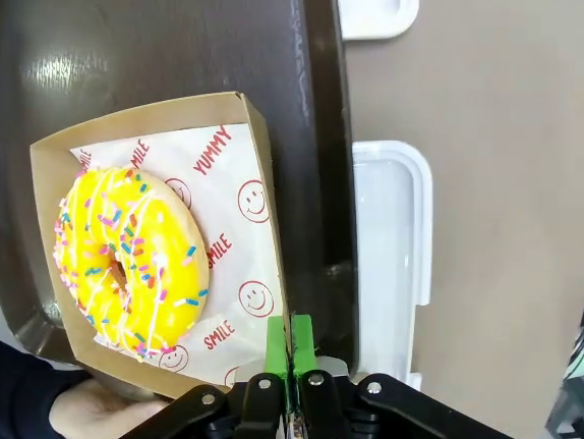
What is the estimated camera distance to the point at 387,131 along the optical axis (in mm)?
373

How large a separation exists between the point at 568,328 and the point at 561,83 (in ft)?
1.058

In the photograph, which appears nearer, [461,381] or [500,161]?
[500,161]

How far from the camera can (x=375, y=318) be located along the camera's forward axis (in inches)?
16.43

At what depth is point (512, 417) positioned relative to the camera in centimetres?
43.4

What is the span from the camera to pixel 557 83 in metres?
0.330

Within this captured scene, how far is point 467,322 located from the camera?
409 millimetres

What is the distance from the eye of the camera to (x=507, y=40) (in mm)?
330

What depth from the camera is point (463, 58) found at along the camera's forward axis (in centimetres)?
34.3

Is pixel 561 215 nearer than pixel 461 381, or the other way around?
pixel 561 215

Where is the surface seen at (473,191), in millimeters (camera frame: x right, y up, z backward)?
(201, 31, -375)

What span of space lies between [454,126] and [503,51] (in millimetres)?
110

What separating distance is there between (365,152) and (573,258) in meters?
0.309

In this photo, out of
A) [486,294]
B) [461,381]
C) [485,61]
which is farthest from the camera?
[461,381]

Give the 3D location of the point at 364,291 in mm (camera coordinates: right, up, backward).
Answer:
(84, -82, -412)

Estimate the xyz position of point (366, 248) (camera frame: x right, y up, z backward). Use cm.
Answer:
(8.3, -3.1, -40.0)

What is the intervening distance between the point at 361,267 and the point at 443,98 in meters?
0.208

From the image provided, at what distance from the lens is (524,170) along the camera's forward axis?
0.360 meters

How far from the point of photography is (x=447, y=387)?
43.3 centimetres

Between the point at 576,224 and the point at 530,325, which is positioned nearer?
the point at 576,224

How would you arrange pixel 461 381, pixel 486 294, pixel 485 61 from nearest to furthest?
1. pixel 485 61
2. pixel 486 294
3. pixel 461 381

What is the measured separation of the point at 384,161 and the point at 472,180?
106 mm

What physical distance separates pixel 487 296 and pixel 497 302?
0.016m
